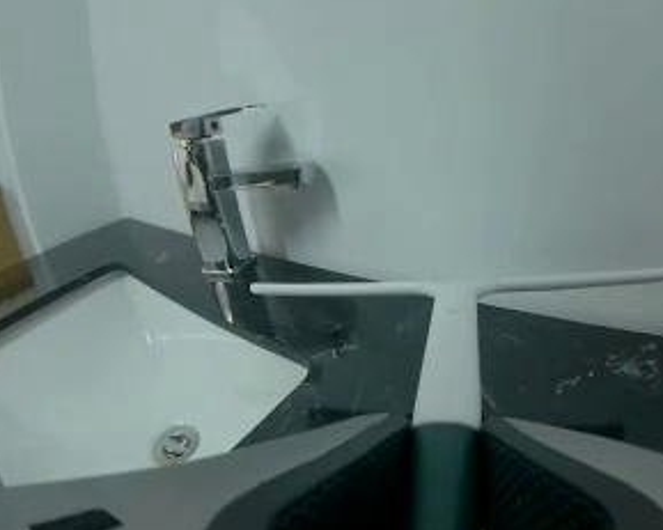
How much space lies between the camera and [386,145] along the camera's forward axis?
291mm

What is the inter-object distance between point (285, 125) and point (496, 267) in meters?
0.258

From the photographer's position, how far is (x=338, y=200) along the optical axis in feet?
1.171

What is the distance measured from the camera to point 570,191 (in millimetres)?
201

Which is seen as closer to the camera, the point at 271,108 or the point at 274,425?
the point at 274,425

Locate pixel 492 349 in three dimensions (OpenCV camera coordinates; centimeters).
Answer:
(11.0, 6.3, 22.4)

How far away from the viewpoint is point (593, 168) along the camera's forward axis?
18.4 cm

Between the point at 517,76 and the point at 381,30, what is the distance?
11.9 centimetres

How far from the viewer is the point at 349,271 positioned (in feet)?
1.270

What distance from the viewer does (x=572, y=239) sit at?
21.4 centimetres

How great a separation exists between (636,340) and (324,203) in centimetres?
31.7

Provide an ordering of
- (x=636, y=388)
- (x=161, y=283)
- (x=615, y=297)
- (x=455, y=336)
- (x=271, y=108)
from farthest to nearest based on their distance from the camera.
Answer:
(x=161, y=283) → (x=271, y=108) → (x=615, y=297) → (x=636, y=388) → (x=455, y=336)

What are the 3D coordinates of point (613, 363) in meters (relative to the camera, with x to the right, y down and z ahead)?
(0.182, 0.072, 0.175)

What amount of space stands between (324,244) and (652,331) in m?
0.335

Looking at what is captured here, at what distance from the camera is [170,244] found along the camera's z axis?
0.554 m

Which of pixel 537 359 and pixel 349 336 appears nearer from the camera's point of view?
pixel 537 359

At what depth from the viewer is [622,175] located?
0.171m

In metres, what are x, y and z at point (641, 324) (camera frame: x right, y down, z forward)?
(0.235, 0.053, 0.196)

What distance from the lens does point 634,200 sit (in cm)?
17.1

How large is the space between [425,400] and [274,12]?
36.6 cm

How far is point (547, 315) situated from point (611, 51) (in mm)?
211

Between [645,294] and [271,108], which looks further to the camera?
[271,108]

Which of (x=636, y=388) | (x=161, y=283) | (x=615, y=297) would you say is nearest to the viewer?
(x=636, y=388)
